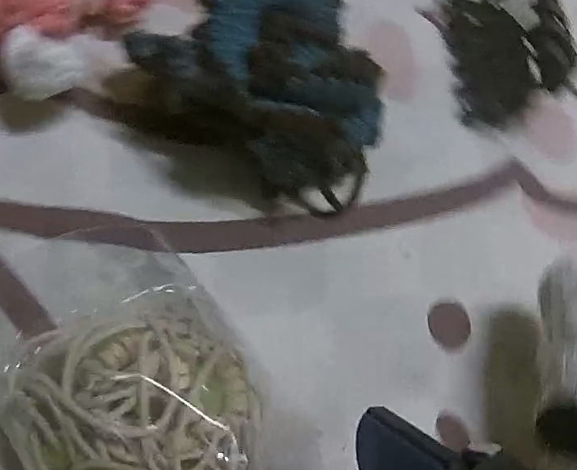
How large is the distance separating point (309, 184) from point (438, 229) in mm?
60

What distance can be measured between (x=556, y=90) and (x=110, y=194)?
0.213 m

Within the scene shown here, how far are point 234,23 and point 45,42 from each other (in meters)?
0.065

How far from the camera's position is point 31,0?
7.49 inches

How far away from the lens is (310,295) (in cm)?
21.8

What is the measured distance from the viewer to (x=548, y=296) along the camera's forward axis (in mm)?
210

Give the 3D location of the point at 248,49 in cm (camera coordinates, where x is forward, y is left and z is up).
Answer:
(19.2, 1.2, 6.0)

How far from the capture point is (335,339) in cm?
21.5

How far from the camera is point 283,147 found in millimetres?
204

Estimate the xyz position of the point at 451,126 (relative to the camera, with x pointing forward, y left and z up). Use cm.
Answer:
(27.5, -7.7, 5.0)

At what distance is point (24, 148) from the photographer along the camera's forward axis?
199 mm

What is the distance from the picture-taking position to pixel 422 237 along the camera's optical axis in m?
0.244

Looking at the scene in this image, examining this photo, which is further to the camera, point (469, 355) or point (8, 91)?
point (469, 355)

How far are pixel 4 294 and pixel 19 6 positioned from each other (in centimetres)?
10.2

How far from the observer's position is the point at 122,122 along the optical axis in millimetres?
217

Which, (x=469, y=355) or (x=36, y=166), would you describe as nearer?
(x=36, y=166)

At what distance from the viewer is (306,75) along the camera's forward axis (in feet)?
0.631

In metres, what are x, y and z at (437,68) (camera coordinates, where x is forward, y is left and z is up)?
(0.288, -0.076, 0.082)

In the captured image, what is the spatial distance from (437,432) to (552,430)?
0.149ft

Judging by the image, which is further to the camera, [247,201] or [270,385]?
[247,201]

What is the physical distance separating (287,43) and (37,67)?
8.5 centimetres
